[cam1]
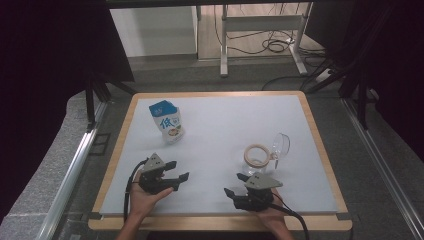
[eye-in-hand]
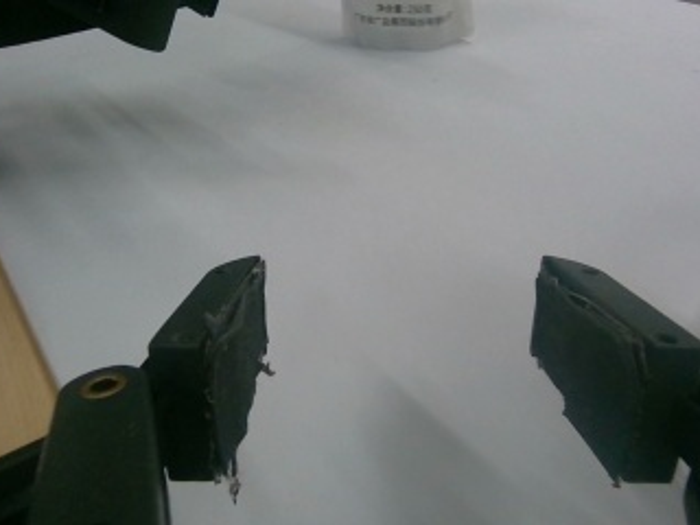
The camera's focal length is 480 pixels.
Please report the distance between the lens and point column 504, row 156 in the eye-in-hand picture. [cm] 23 cm.
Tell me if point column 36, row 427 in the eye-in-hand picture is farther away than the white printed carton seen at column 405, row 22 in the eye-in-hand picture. No.
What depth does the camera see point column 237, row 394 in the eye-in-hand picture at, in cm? 8 cm.
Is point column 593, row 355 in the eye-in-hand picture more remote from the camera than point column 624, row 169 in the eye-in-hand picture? No.
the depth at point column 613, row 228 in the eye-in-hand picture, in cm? 19 cm.
